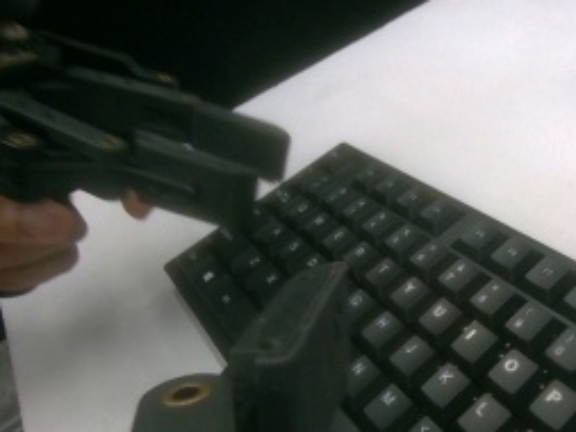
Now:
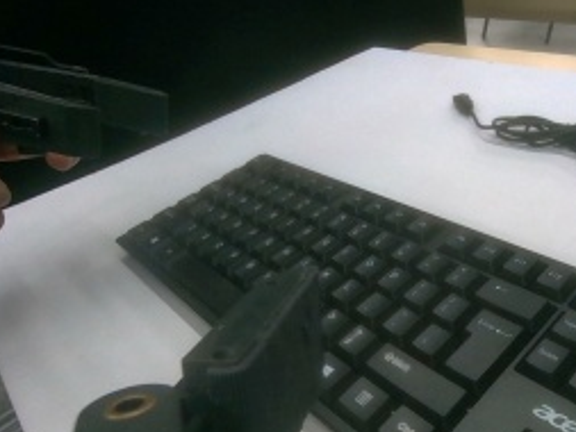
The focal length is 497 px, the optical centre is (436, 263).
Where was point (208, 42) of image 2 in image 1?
out of view
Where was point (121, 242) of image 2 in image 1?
[170, 270]
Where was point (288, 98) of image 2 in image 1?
[369, 53]
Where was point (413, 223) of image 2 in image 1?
[569, 293]
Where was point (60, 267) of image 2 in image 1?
[106, 290]
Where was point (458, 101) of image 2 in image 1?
out of view
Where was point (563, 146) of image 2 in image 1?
out of view
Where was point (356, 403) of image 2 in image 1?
out of view
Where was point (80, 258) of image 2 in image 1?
[128, 279]
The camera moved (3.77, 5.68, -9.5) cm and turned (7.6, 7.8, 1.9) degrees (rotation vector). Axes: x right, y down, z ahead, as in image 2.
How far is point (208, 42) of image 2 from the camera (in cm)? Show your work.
In image 1: out of view, so can't triangulate
Depth ≈ 56.4 cm
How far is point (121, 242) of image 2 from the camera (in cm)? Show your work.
In image 1: (170, 270)
Lens distortion: small
With the camera's turn undone = (170, 270) rotated by (-7.6, -7.8, -1.9) degrees = (73, 351)
Shift in y = 351 - 242 = 109 px
Pixels from centre = 351 - 263 = 88 px
Depth = (focal length · move down - pixels from centre · move ahead) / shift = (497 · 5.68 - 88 · (-9.5)) / 109 = (2822.96 - (-836)) / 109 = 3658.96 / 109 = 33.6 cm
